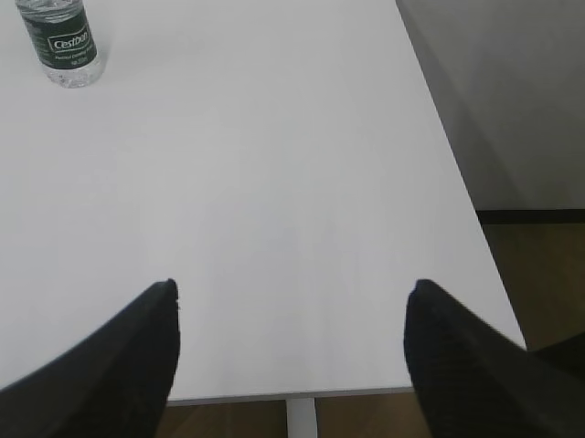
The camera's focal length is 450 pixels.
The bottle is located 420 mm from the end effector's fingertips.
